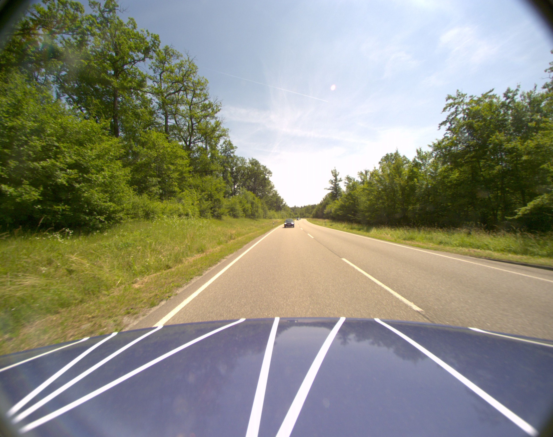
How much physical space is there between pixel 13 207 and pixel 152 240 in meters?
4.45

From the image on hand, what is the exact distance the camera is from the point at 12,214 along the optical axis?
672 cm

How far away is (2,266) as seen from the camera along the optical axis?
4.92m

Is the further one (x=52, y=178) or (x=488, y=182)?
(x=488, y=182)

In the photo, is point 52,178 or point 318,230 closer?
point 52,178

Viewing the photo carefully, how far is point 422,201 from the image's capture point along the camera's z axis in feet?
69.9

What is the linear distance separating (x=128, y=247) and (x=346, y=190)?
3731 centimetres

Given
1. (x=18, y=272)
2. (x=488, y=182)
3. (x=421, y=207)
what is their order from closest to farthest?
(x=18, y=272) → (x=488, y=182) → (x=421, y=207)

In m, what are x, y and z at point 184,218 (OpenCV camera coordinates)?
(-8.43, -0.22, 17.54)

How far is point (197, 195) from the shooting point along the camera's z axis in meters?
24.6

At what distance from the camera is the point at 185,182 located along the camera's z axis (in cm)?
2372

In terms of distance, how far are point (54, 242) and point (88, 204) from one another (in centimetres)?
170

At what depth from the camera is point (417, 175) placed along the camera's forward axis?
20.8 m

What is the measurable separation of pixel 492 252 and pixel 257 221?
3938 cm

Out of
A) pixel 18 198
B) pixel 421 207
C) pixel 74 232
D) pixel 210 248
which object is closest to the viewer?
pixel 18 198

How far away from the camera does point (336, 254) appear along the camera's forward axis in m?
8.81

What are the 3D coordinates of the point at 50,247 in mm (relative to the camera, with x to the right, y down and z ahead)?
(-7274, 851, 6215)

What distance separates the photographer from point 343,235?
58.5 feet

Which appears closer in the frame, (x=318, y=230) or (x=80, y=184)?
(x=80, y=184)

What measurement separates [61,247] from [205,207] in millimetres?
17321

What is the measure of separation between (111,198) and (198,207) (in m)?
13.8

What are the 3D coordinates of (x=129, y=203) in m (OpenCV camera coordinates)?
(-9.48, -1.11, 12.41)

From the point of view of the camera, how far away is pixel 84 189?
8.15 m
